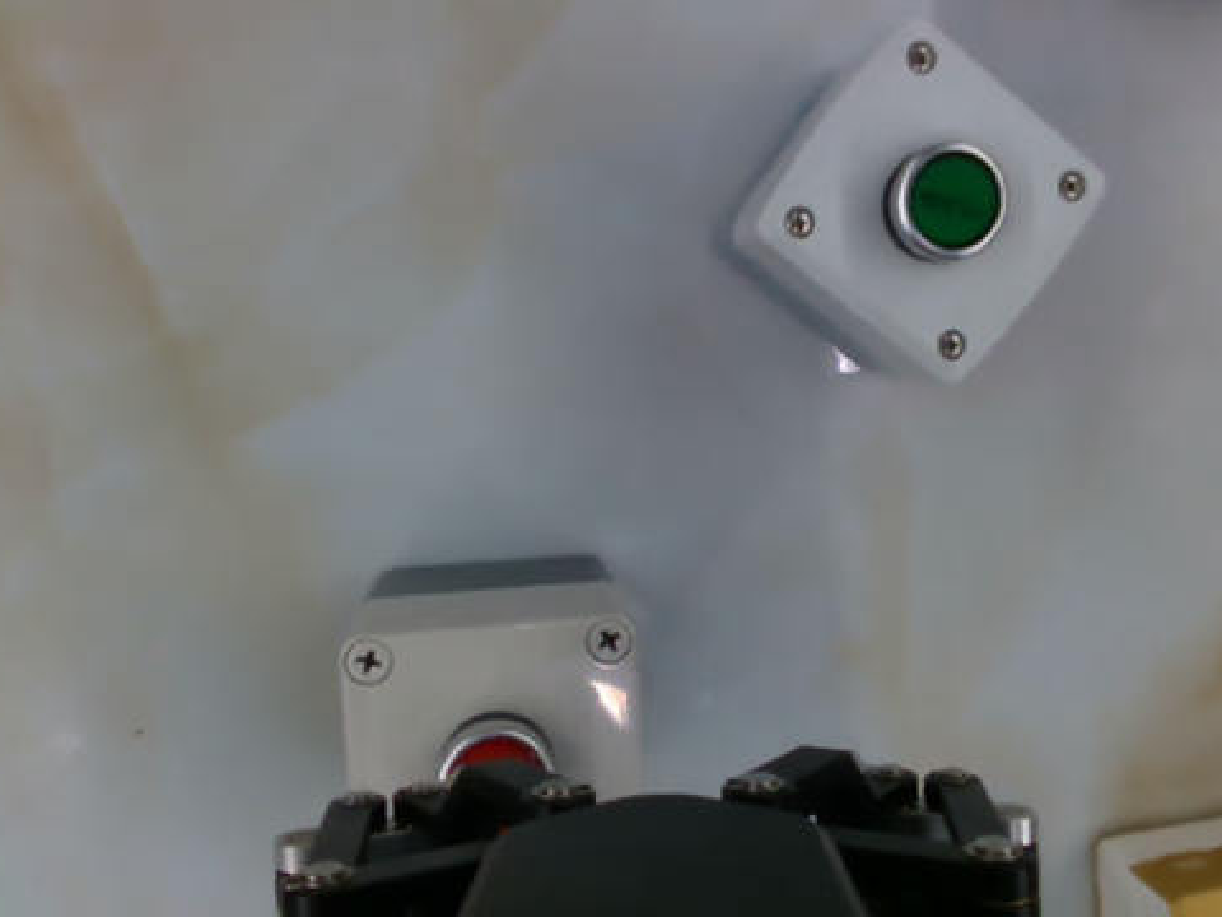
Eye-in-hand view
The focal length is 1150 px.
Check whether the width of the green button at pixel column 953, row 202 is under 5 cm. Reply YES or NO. YES
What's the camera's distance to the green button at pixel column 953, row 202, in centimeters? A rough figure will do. 29 cm
